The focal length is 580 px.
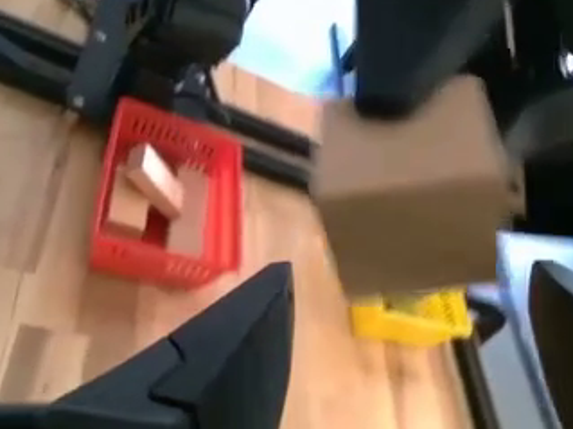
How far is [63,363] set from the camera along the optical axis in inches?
16.37

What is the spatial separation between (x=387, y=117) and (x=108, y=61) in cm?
51.2

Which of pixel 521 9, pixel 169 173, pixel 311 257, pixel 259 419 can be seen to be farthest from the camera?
pixel 311 257

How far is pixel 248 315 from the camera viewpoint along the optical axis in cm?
8.4

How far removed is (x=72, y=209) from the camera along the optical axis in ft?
1.62

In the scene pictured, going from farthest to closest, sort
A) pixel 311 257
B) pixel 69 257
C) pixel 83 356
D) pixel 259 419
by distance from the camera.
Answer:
pixel 311 257 → pixel 69 257 → pixel 83 356 → pixel 259 419

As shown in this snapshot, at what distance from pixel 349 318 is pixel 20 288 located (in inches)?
11.29

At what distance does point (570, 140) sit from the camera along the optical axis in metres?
0.17

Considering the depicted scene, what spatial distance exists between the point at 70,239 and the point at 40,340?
87mm

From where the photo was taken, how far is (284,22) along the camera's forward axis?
2.61 meters

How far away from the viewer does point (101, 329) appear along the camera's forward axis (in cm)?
44.4

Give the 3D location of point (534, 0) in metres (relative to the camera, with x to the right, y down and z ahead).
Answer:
(0.074, -0.064, 0.163)

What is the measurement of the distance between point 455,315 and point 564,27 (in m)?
0.45

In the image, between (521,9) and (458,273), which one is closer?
(458,273)

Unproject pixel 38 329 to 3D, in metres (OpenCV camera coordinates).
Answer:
(-0.165, 0.077, 0.422)

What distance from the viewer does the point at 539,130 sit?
16.1 centimetres

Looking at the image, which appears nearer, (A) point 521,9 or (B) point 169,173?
(A) point 521,9

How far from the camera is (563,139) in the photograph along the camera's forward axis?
16.8cm

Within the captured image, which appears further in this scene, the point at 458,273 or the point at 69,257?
the point at 69,257

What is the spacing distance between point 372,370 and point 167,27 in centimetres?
35.2

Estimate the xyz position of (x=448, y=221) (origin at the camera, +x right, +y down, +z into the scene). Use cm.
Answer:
(2.9, 0.1, 10.1)

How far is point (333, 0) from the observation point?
9.629 ft

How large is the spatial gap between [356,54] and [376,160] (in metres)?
0.03
